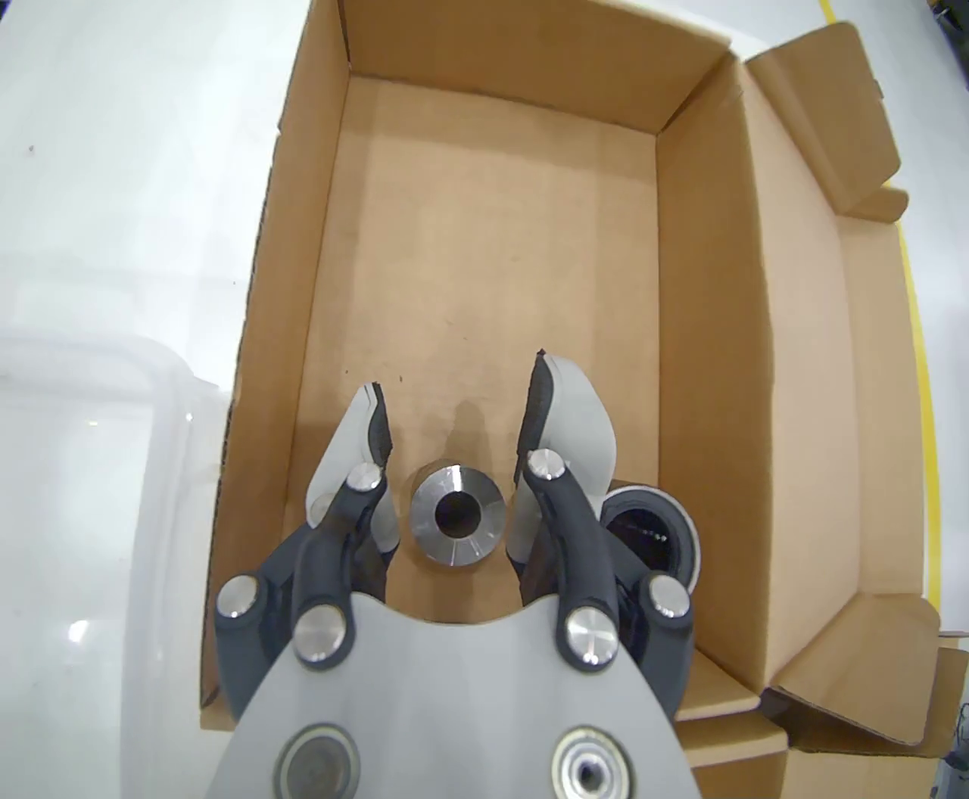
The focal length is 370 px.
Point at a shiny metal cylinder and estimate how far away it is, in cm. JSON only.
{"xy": [456, 520], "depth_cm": 14.6}
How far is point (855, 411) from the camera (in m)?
0.262
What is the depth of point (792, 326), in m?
0.171
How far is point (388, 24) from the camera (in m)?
0.182
